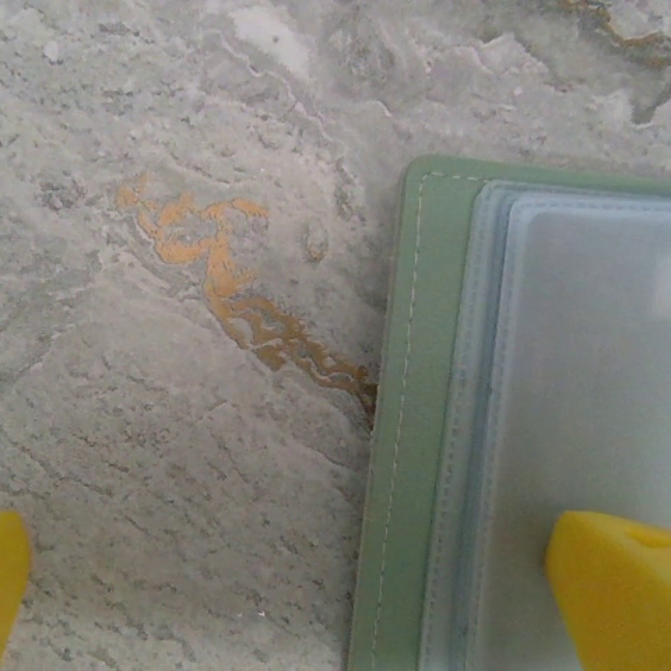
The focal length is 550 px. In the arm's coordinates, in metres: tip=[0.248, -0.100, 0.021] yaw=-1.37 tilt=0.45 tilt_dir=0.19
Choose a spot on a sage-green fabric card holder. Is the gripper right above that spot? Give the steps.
Sage-green fabric card holder: pixel (408, 615)
Spot straight below the gripper: (288, 524)
Error right in the picture ≈ 0.022 m
Error up in the picture ≈ -0.015 m
Picture right, in the arm's axes = (cos(yaw), sin(yaw)) = (cos(-1.37), sin(-1.37)) = (0.199, -0.980)
Picture up, in the arm's axes = (-sin(yaw), cos(yaw)) = (0.980, 0.199)
Move = error right × picture right + error up × picture up = 0.022 × (0.199, -0.980) + (-0.015) × (0.980, 0.199) = (-0.010, -0.025) m
New position = tip + move = (0.248, -0.100) + (-0.010, -0.025) = (0.238, -0.125) m
Distance to move = √((-0.010)² + (-0.025)²) = 0.027 m
Lined up (within 0.02 m)? 0.027 ≥ 0.02, so no
